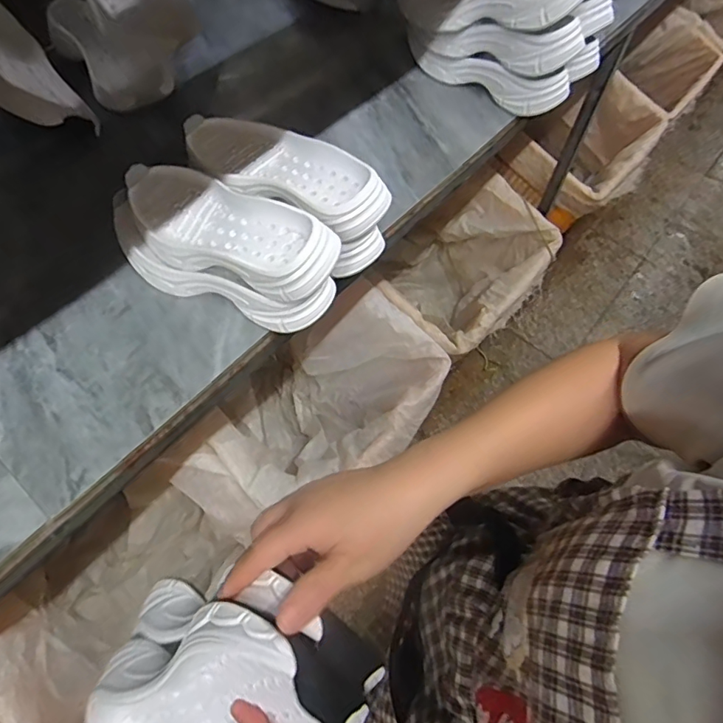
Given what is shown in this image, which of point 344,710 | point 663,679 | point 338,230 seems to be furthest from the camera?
point 338,230

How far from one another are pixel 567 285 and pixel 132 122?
152.9cm

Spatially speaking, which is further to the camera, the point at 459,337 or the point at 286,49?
the point at 459,337

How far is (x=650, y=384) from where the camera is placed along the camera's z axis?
301mm

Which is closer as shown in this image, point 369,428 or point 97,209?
point 97,209

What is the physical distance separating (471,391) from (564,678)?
1376mm

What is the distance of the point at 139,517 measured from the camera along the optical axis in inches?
41.86

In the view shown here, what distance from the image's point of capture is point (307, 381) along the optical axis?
1272 millimetres

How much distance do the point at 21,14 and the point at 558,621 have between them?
4.867 ft

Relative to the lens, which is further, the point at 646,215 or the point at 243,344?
the point at 646,215

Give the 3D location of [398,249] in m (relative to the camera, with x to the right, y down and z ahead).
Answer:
(0.105, -0.323, 1.422)

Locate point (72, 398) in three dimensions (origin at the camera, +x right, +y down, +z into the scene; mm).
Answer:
(-287, 37, 489)

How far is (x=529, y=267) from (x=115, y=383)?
3.239 feet

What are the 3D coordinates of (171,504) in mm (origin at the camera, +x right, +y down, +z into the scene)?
(-422, 317, 1095)

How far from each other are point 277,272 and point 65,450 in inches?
10.28

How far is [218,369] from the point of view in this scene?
511mm

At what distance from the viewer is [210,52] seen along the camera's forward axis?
0.785 meters

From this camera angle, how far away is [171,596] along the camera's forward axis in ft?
1.414

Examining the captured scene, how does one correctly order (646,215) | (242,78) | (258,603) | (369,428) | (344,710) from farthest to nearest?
(646,215)
(369,428)
(242,78)
(258,603)
(344,710)

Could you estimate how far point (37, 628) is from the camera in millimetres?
849

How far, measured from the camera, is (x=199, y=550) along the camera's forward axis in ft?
3.726

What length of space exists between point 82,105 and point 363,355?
672mm

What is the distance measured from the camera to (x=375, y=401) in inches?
44.05
